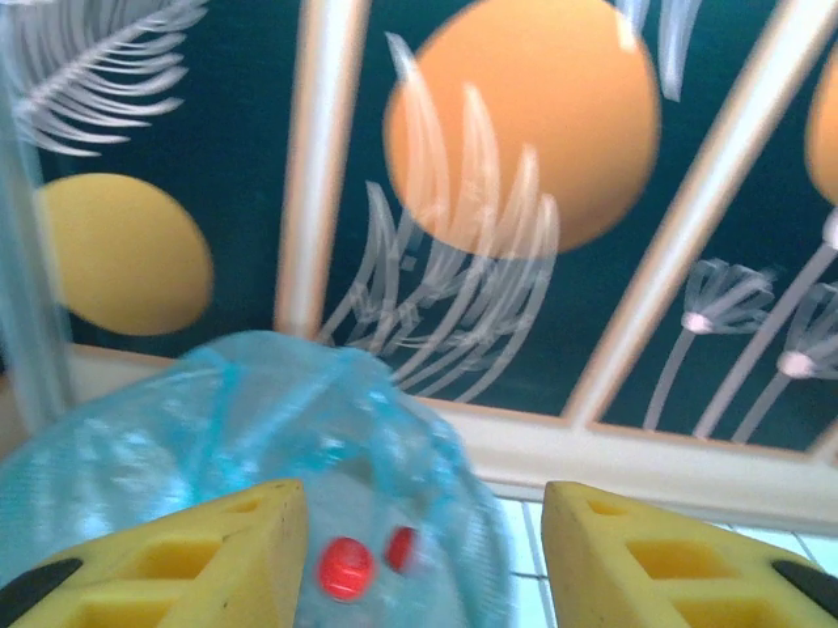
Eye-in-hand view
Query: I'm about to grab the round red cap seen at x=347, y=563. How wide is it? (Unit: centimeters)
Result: The real width of the round red cap seen at x=347, y=563 is roughly 2.9 cm.
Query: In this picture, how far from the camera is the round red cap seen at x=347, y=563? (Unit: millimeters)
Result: The round red cap seen at x=347, y=563 has a depth from the camera of 279 mm.
